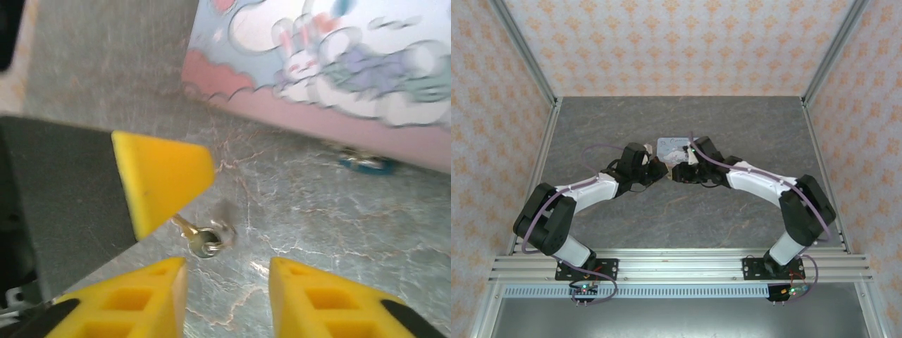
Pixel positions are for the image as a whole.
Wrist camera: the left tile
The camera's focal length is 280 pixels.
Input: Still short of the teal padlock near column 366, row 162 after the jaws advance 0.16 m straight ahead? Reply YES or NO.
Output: NO
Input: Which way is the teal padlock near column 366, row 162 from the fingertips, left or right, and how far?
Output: 7.9 cm right
